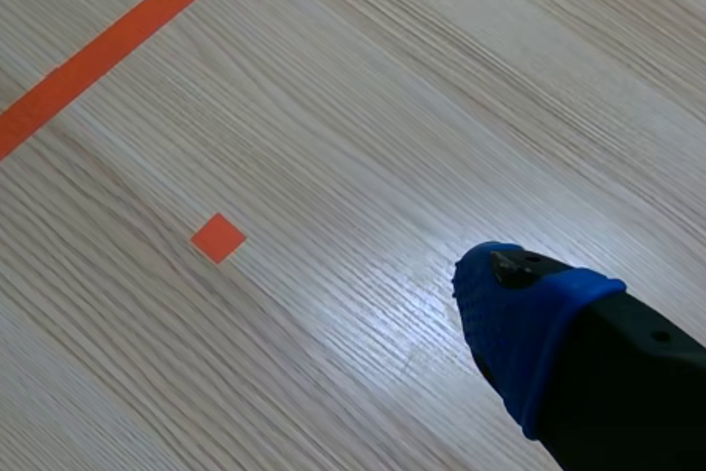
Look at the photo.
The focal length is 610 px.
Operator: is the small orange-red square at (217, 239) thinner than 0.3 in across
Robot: No
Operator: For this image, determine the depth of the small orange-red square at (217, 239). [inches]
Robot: 12
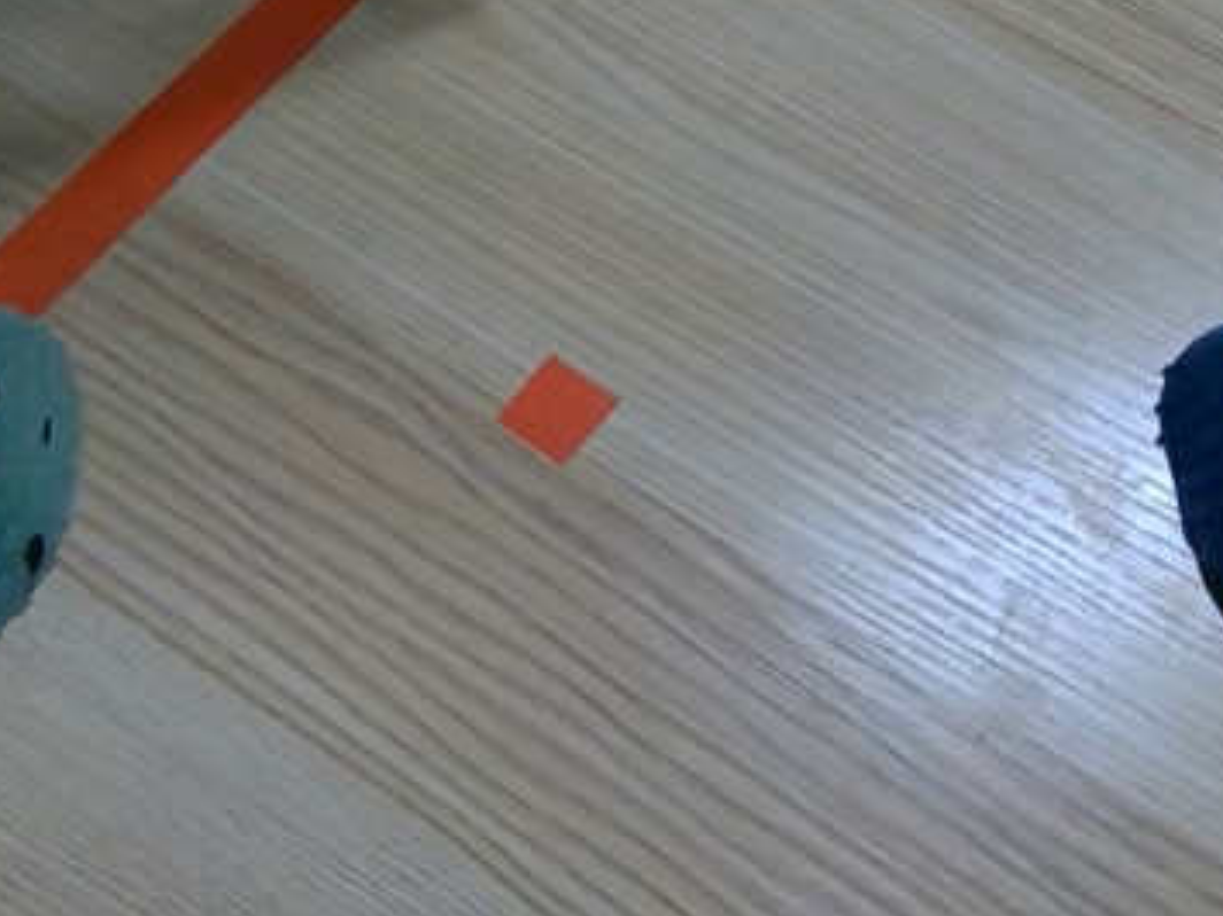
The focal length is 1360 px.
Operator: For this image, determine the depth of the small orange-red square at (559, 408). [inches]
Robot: 12
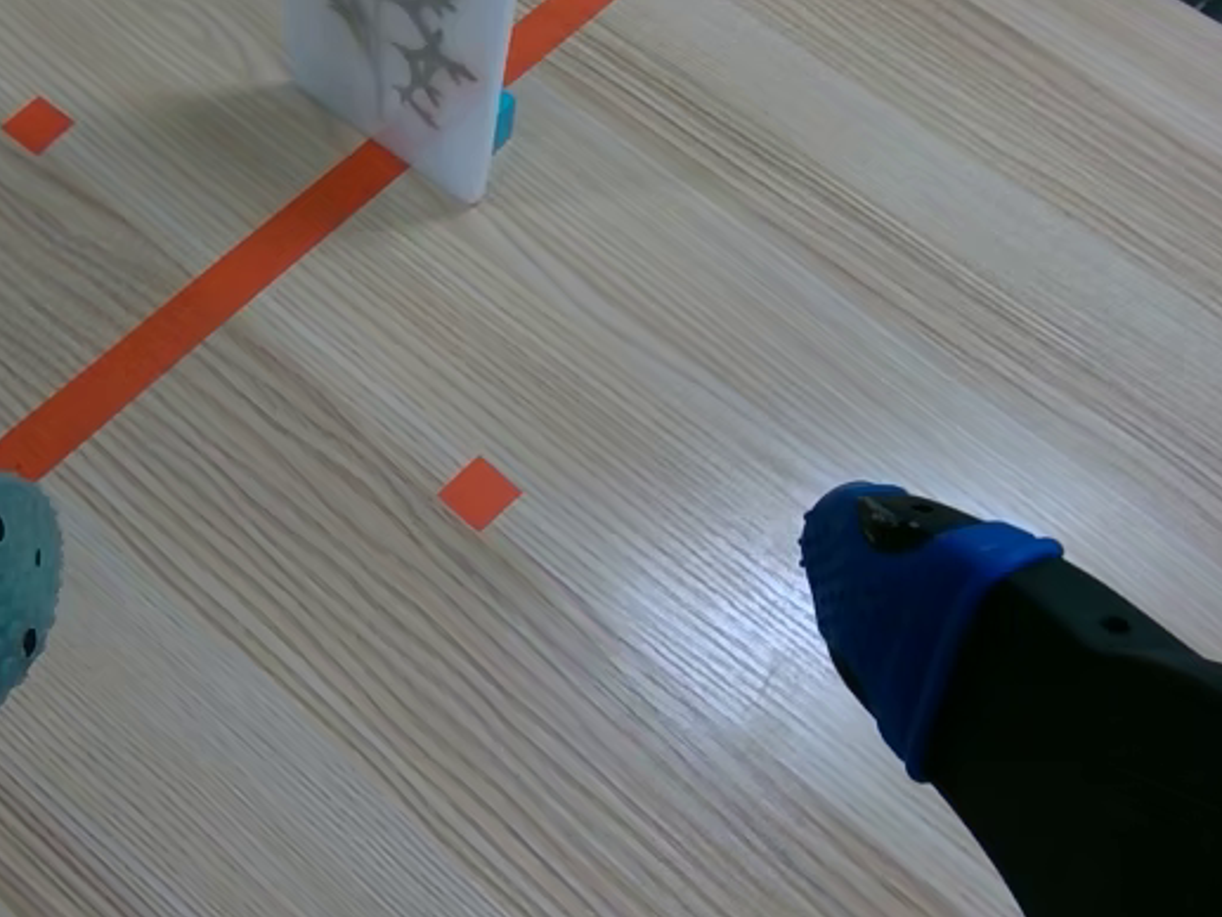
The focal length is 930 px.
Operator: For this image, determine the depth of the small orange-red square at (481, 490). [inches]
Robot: 12
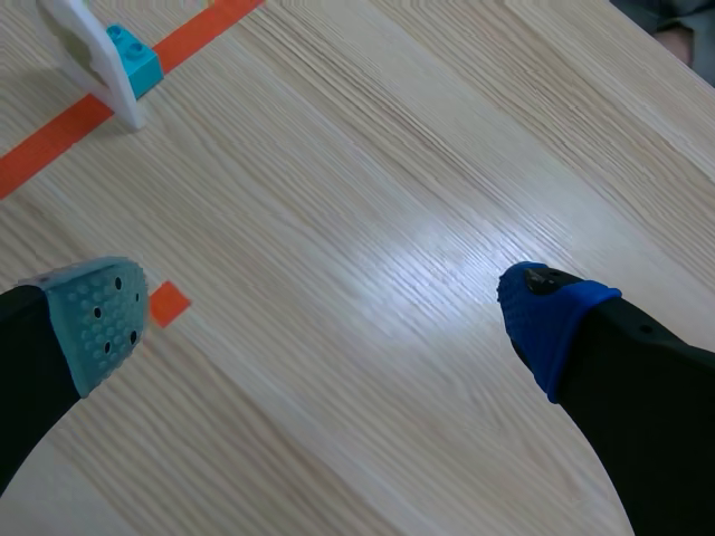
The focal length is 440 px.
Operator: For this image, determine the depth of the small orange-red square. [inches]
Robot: 10
